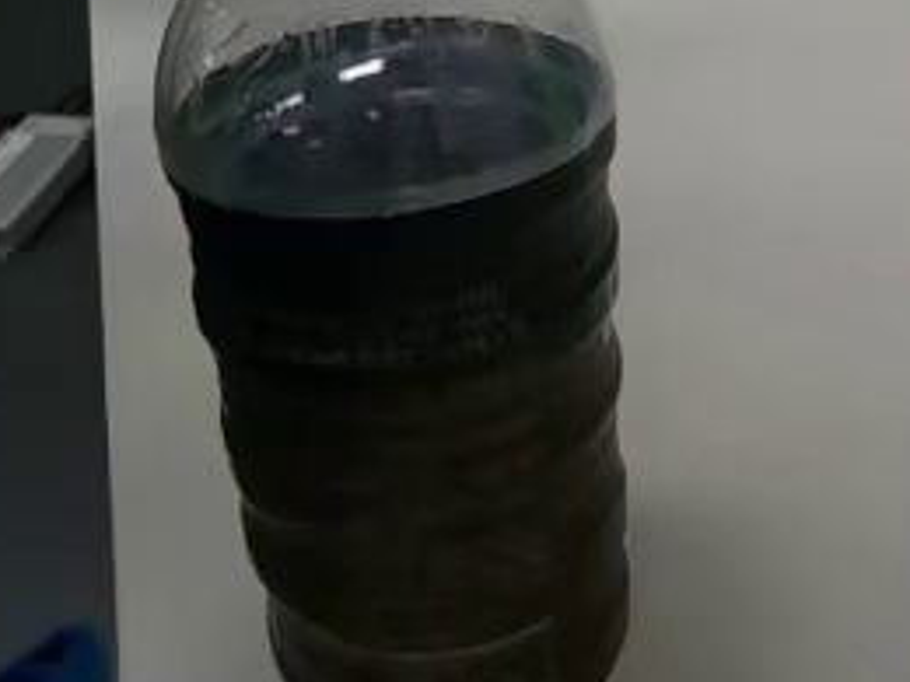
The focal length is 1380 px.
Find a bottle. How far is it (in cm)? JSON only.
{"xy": [386, 148], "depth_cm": 18.1}
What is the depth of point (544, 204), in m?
0.191
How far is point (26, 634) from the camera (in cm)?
139.2
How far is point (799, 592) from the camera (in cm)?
28.6
